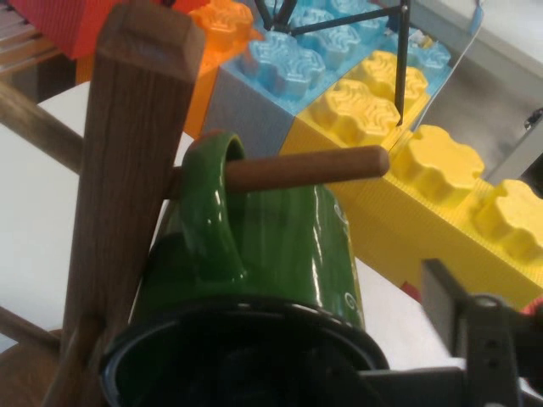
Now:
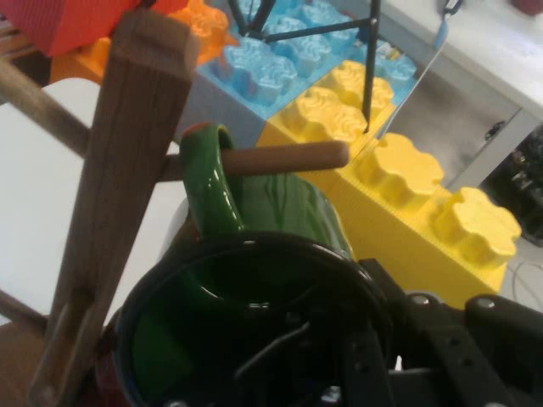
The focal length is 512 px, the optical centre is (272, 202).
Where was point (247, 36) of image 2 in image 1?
[272, 29]
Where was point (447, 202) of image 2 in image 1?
[489, 196]
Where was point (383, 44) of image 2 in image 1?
[415, 32]
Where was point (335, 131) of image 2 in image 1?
[367, 124]
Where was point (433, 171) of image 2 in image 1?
[472, 164]
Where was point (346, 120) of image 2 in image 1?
[378, 113]
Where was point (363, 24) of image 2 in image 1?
[393, 12]
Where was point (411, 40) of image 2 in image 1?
[445, 26]
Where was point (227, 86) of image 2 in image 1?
[254, 83]
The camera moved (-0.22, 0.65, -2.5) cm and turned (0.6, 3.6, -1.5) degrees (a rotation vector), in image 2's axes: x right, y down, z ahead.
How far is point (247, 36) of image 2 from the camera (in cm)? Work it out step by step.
Match in image 1: (272, 29)
Lens distortion: small
Corrected for the turn = (272, 29) rotated by (-0.6, -3.6, 1.5) degrees = (244, 34)
Shift in x = 244 - 247 = -3 px, too small to triangulate
Depth ≈ 100.4 cm
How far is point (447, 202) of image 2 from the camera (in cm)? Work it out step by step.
Match in image 1: (489, 196)
Lens distortion: small
Corrected for the turn = (489, 196) rotated by (-0.6, -3.6, 1.5) degrees = (452, 207)
Shift in x = 452 - 447 = 5 px, too small to triangulate
Depth ≈ 91.2 cm
